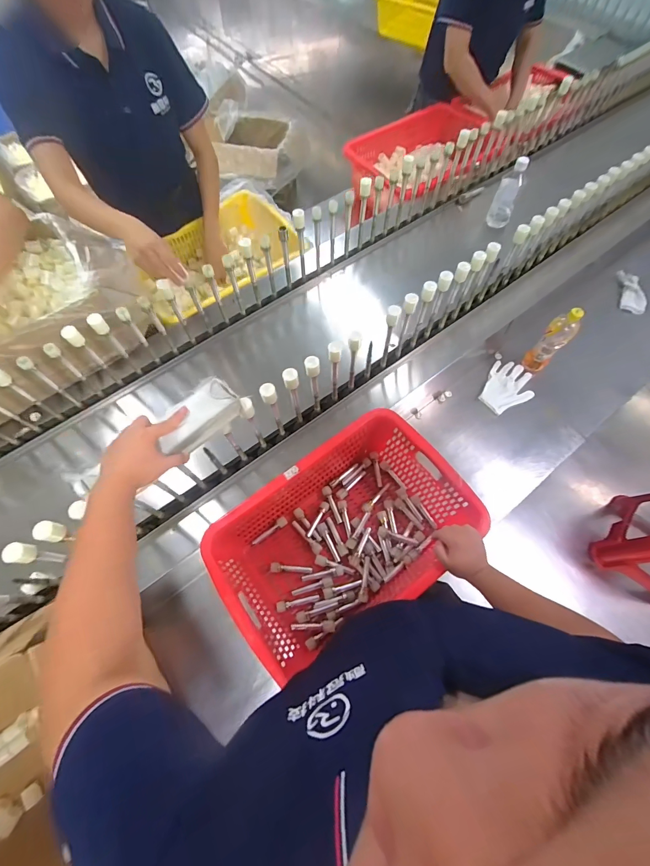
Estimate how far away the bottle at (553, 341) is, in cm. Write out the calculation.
Edges: (582, 309), (524, 369)
Physical span ≈ 23.0 cm
Span in the image = √((582 - 524)² + (369 - 309)²) = 83 px
Focal length ≈ 360 px
Depth = focal length × physical span / span in the image = 360 × 23.0 / 83 = 99.8 cm
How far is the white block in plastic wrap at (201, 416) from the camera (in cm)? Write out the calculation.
Edges: (162, 453), (232, 390)
Physical span ≈ 15.5 cm
Span in the image = √((232 - 162)² + (453 - 390)²) = 94 px
Depth = focal length × physical span / span in the image = 360 × 15.5 / 94 = 59.4 cm
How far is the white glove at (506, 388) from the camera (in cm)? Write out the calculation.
Edges: (479, 395), (534, 395)
Physical span ≈ 16.1 cm
Span in the image = 534 - 479 = 55 px
Depth = focal length × physical span / span in the image = 360 × 16.1 / 55 = 105.4 cm
